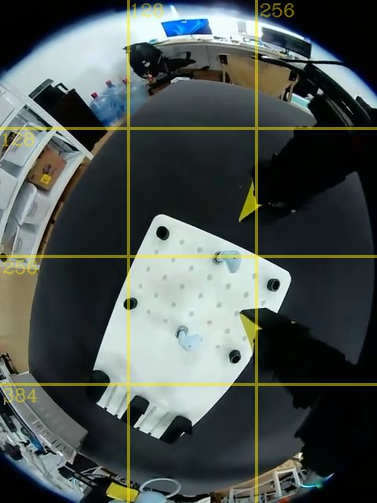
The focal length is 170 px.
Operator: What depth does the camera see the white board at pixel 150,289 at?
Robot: 168mm
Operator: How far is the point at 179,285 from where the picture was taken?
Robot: 163mm
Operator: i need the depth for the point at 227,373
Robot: 144mm
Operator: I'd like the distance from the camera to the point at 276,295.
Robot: 145mm
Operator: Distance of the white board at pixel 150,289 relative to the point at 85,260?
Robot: 105mm
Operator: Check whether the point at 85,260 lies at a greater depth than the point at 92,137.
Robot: no
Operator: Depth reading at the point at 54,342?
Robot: 196mm
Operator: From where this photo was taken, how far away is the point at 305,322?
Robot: 139mm
